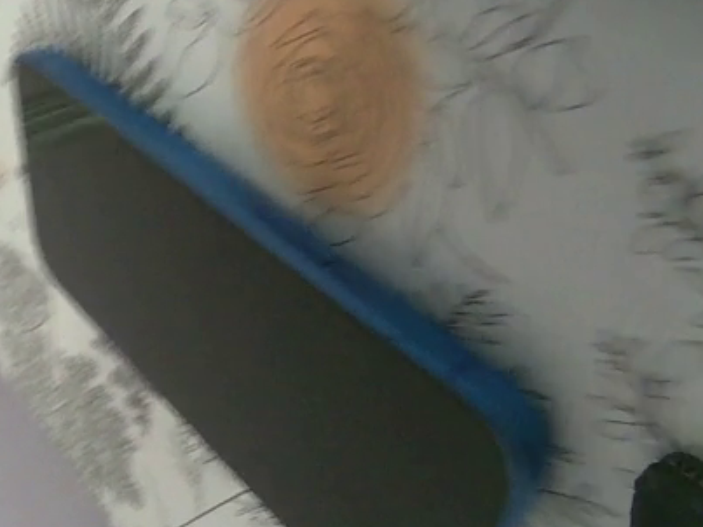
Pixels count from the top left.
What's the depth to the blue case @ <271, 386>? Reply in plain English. In this image, the depth of the blue case @ <271, 386> is roughly 14.6 cm.
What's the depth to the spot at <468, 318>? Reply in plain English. In this image, the depth of the spot at <468, 318> is roughly 11.5 cm.
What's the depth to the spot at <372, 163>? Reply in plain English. In this image, the depth of the spot at <372, 163> is roughly 11.7 cm.
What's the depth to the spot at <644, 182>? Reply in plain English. In this image, the depth of the spot at <644, 182> is roughly 8.9 cm.
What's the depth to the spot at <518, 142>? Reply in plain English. In this image, the depth of the spot at <518, 142> is roughly 9.8 cm.
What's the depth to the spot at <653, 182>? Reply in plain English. In this image, the depth of the spot at <653, 182> is roughly 8.8 cm.
